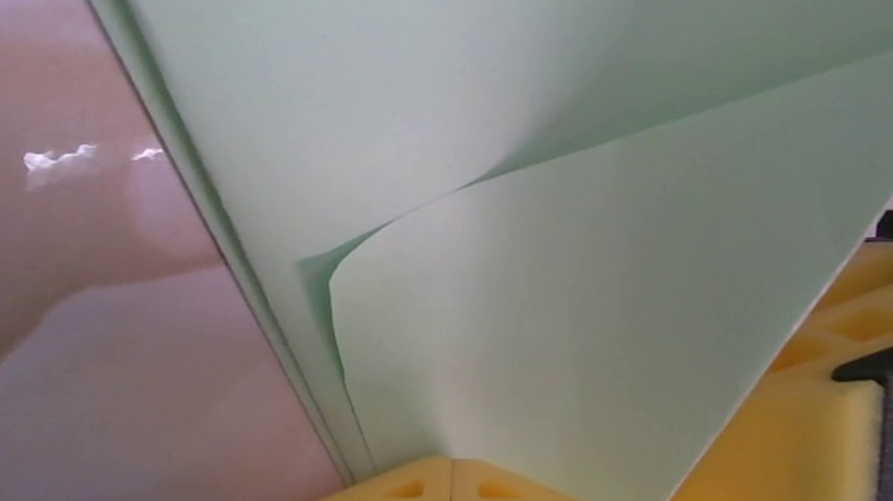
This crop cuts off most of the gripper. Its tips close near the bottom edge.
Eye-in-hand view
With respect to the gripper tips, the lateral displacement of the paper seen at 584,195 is 1.7 centimetres right.
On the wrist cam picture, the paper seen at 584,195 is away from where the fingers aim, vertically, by 4.5 centimetres up.
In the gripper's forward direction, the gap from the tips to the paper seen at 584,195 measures 0.7 centimetres.
